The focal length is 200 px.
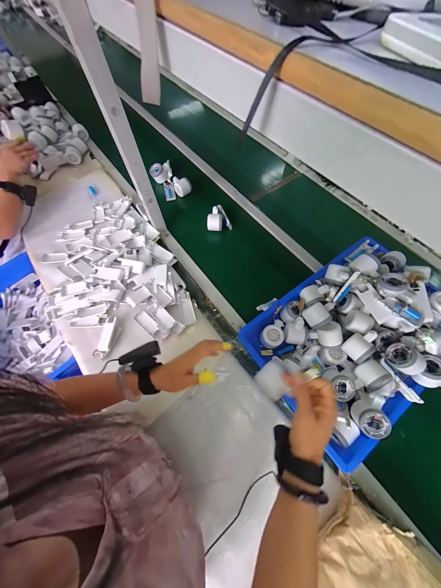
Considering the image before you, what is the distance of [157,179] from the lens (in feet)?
2.742

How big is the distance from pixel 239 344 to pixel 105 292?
0.428 m

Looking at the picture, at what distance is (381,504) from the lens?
439 millimetres

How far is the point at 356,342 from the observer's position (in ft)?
1.610

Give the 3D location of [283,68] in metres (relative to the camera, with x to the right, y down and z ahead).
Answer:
(0.047, -0.166, 0.150)

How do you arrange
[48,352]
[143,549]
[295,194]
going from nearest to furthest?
[143,549] < [48,352] < [295,194]

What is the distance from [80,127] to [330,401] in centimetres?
136.6

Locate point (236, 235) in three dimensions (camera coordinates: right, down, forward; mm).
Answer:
(62, -224, 776)

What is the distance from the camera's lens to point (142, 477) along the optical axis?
269 mm

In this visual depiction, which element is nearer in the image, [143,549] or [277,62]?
[277,62]

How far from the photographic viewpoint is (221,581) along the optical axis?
1.273ft

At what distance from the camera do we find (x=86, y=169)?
0.892 metres

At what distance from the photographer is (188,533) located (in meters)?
0.257

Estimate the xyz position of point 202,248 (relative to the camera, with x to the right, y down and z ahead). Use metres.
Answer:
(-0.070, -0.181, 0.803)

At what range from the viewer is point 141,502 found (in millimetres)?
248

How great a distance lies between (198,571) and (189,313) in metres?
0.466

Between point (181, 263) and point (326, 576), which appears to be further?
point (181, 263)

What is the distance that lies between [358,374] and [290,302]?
235 mm

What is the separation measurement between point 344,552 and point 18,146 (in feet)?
4.420

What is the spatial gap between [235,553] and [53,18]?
116.20 inches

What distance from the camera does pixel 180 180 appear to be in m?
0.805

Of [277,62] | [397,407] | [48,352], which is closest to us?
[277,62]
